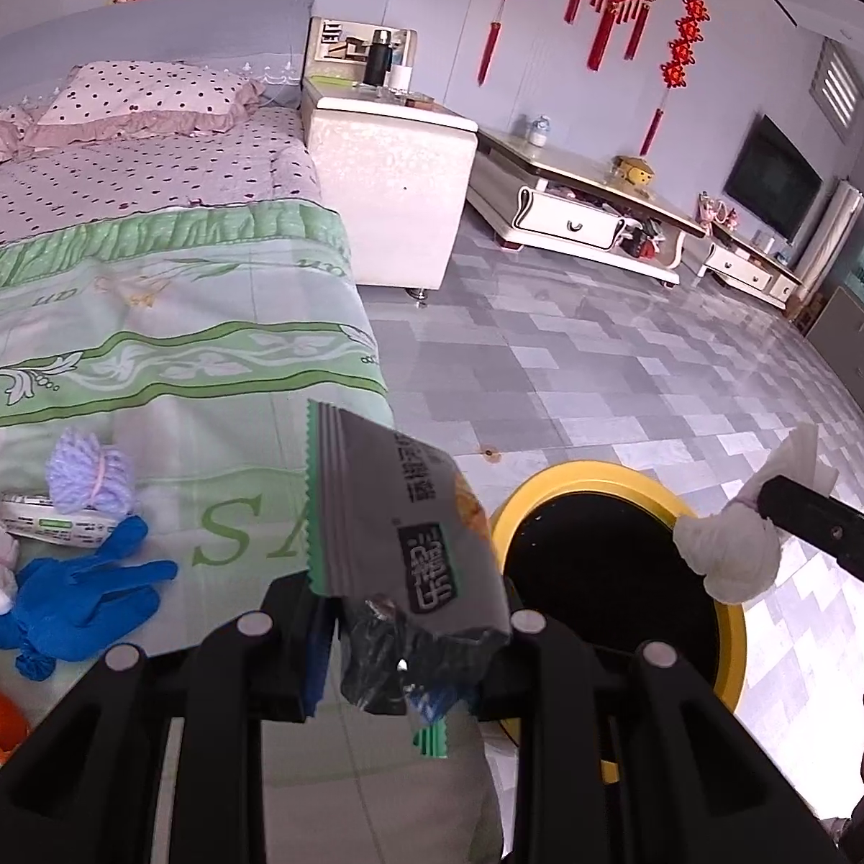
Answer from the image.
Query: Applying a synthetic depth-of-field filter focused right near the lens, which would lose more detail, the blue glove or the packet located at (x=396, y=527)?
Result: the blue glove
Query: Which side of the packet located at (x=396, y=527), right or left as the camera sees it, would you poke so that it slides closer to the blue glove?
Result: right
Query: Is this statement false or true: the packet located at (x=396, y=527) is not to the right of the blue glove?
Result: false
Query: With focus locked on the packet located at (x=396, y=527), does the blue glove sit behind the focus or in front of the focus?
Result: behind the focus
